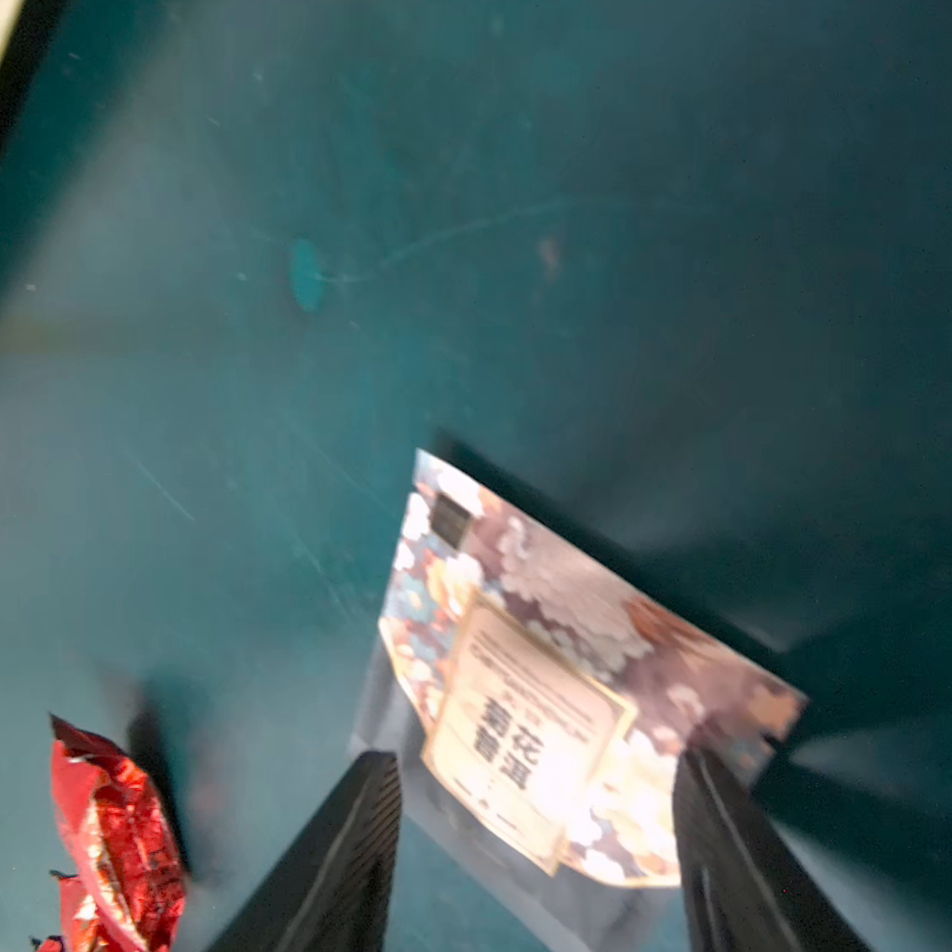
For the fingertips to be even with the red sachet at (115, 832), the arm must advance 0.071 m.
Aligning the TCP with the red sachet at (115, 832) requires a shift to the left.
